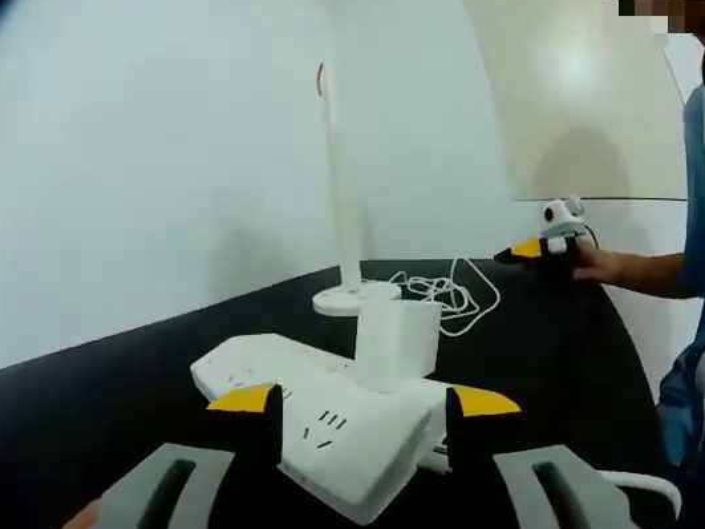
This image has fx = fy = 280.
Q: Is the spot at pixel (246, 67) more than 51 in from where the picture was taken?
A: No.
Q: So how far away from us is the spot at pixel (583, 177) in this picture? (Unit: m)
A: Roughly 0.493 m from the viewpoint.
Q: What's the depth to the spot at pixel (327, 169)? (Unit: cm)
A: The depth is 83.8 cm.
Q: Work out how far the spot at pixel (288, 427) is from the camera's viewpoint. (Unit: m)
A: I'd estimate 0.135 m.
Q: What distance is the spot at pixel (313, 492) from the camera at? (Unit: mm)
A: Maybe 106 mm.
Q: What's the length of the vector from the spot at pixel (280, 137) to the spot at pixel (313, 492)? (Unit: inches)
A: My estimate is 30.1 in.
